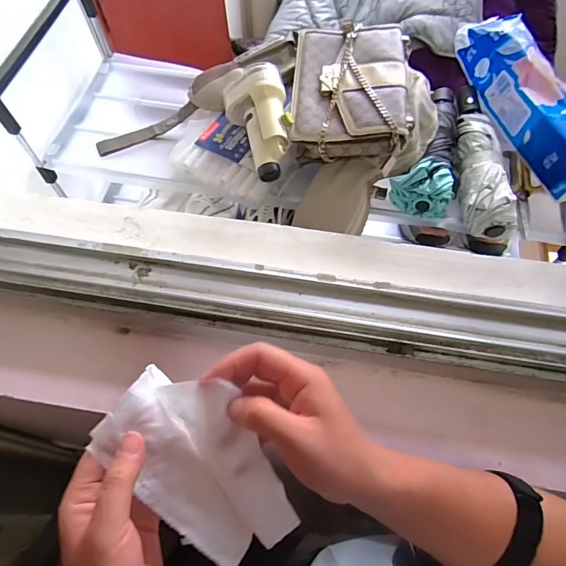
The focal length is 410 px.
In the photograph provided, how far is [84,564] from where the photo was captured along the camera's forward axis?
234 millimetres

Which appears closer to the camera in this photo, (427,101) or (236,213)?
(427,101)

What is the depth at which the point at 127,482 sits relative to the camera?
251 mm

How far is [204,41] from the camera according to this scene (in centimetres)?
126.5

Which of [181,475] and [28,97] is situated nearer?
[181,475]

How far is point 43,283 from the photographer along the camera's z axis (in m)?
0.48

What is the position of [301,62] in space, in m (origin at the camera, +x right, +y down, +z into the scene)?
(0.027, -0.322, 0.621)

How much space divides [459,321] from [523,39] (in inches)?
18.32

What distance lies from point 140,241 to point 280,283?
0.21 meters

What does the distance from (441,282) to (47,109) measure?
2.244ft

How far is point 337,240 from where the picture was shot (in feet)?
1.77

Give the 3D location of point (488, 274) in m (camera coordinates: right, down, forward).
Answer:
(0.256, -0.010, 0.512)

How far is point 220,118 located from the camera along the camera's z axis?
650 mm

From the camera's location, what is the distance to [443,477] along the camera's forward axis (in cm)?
27.5

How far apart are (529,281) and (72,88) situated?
79.5cm

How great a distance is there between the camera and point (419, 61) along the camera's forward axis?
1457mm

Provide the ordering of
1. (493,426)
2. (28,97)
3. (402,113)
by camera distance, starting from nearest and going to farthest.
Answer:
1. (493,426)
2. (402,113)
3. (28,97)

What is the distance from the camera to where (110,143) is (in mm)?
681

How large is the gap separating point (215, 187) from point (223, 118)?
0.380ft

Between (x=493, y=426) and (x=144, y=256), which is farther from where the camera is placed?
(x=144, y=256)

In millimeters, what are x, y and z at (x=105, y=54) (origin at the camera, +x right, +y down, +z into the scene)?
(-326, -418, 785)

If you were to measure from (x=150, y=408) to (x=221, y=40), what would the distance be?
1407 millimetres

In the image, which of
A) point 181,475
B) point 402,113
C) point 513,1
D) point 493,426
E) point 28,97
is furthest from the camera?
point 513,1
